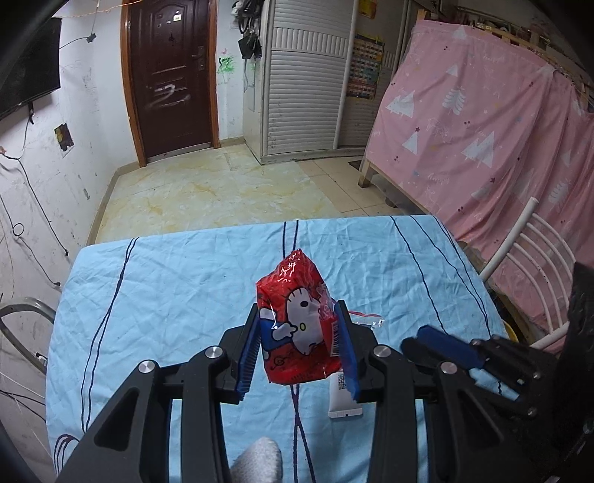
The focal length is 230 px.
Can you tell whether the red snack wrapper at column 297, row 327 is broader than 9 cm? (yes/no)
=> no
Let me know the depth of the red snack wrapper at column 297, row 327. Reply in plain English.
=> 10.1 cm or so.
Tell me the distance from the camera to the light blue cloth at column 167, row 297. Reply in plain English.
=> About 20.5 cm from the camera.
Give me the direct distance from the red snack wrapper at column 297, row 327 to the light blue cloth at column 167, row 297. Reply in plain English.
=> I get 17.0 cm.
